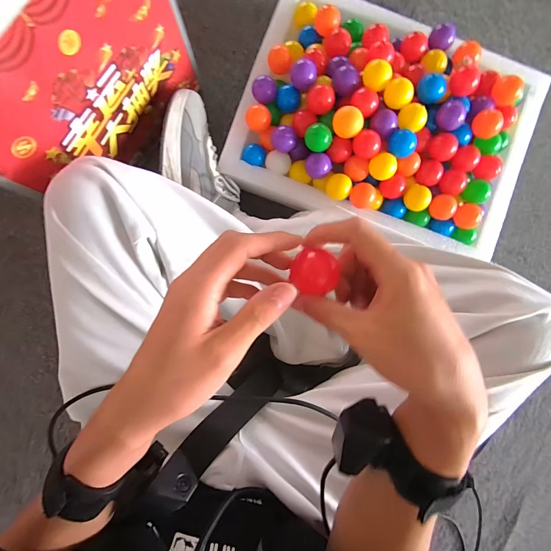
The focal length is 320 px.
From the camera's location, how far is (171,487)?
8.92 inches

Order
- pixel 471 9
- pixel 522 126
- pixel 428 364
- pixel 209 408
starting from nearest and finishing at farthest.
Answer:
pixel 428 364 → pixel 209 408 → pixel 522 126 → pixel 471 9

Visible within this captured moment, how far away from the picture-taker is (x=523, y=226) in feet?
1.818

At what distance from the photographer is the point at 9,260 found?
521mm

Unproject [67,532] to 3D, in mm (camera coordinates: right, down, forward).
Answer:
(-156, 192, 236)

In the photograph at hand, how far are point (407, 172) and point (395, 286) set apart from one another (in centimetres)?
33.3

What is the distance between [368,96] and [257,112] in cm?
15.3

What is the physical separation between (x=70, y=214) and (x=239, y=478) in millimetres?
322

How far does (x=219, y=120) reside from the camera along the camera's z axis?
21.11 inches

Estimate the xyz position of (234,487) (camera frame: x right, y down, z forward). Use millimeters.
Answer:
(-42, 219, 327)

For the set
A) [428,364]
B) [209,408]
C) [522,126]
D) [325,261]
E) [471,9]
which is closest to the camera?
[428,364]

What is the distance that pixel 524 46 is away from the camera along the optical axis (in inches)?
22.44

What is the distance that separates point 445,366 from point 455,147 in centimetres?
38.3

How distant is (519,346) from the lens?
30.9cm

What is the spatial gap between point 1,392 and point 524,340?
0.722m

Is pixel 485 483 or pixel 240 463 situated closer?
pixel 240 463

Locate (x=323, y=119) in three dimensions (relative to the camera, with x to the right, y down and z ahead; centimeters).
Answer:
(6.9, -22.4, 45.2)

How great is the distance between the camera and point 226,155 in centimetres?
47.4

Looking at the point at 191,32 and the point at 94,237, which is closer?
the point at 94,237

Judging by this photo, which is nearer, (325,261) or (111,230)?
(325,261)

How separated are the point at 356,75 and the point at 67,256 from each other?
0.428 meters

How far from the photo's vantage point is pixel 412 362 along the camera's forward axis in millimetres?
187

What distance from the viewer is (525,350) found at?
30.8cm
